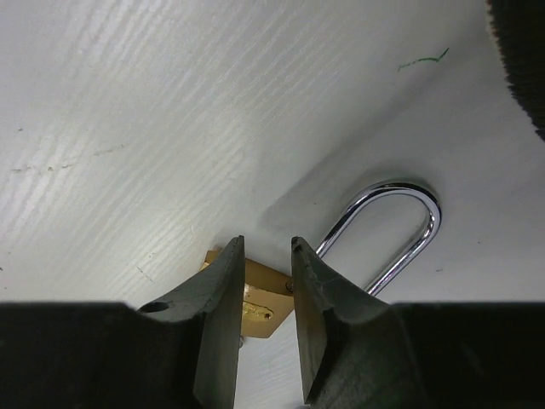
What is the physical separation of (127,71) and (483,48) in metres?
0.13

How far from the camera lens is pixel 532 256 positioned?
15.8 cm

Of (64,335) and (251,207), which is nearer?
(64,335)

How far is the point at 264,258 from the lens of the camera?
0.585ft

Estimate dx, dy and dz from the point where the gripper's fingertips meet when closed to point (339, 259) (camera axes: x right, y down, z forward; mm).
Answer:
(37, 11, 24)

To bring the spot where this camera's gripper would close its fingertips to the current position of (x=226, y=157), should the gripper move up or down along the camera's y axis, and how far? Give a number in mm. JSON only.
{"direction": "up", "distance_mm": 38}

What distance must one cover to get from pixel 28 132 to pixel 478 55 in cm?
18.6

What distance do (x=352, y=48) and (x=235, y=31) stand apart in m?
0.04

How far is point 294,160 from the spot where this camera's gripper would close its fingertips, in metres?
0.04

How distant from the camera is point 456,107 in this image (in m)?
0.12

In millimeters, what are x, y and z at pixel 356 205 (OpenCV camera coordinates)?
(39, 0, 153)

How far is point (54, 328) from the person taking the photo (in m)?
0.03

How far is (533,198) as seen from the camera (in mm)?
142

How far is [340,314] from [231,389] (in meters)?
0.05

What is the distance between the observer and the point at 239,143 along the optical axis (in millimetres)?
142

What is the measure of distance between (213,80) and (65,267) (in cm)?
15.2

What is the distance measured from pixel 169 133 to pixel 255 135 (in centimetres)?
3.7

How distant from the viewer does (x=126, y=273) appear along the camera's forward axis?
197 millimetres

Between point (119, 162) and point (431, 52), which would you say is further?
point (119, 162)

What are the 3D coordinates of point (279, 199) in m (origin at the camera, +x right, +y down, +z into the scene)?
(0.003, -0.003, 0.156)

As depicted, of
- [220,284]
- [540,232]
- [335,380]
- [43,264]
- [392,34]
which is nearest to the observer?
[335,380]

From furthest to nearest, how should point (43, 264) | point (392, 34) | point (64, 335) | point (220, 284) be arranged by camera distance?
point (43, 264) → point (392, 34) → point (220, 284) → point (64, 335)

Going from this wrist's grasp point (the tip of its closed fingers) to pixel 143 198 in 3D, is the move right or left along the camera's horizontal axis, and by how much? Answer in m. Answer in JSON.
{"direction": "left", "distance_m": 0.062}

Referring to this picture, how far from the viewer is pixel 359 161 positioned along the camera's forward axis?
14.1 cm

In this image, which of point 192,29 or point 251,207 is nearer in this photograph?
point 192,29

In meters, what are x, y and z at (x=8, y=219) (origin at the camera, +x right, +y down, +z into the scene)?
(-0.146, 0.008, 0.182)

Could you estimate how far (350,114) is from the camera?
130 millimetres
